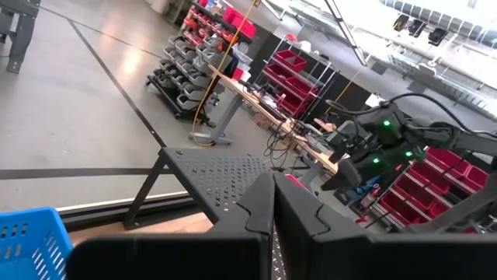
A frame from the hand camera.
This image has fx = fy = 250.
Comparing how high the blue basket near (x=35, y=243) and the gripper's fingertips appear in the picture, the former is lower.
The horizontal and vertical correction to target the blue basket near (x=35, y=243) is 8.9 in to the left and 5.0 in down.
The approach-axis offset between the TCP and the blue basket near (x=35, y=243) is 4.1 in.
